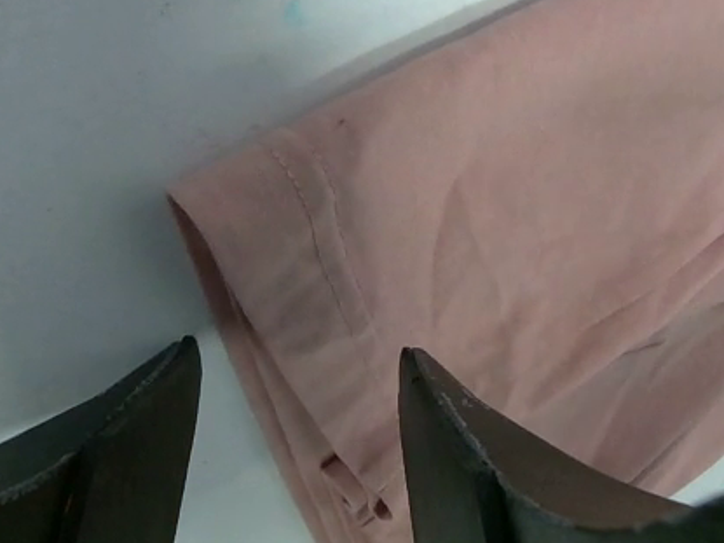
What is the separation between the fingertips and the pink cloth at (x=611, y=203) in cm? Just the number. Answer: 10.1
